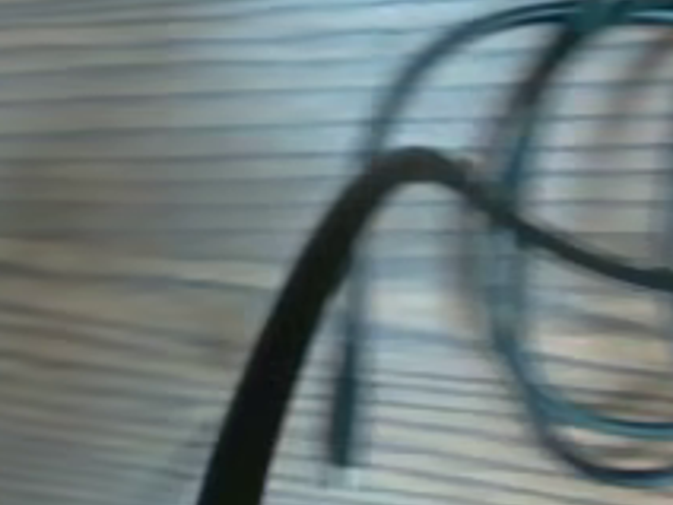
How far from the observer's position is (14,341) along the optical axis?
0.250 m

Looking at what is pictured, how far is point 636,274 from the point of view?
0.270 metres

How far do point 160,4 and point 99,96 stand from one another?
0.085 ft

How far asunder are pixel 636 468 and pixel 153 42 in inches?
6.41

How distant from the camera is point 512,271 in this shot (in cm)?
26.6

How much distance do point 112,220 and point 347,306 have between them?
0.062 meters

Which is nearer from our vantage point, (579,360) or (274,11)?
(274,11)

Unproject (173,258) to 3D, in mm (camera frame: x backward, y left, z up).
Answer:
(-253, 41, -2)

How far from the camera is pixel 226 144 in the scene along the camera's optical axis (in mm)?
252

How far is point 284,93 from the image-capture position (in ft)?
0.828

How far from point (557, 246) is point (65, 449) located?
0.133 meters

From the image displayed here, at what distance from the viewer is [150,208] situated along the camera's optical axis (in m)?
0.251

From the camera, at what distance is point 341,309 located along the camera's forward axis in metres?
0.261

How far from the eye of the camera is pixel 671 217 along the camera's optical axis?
270mm

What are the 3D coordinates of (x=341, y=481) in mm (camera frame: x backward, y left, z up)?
(-267, 0, -59)

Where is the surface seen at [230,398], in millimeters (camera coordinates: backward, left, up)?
(-259, 27, -37)

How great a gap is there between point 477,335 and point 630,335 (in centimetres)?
3.8

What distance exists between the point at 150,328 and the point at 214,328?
0.016m

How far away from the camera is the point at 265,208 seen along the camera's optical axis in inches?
10.04

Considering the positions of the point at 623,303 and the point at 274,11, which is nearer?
the point at 274,11
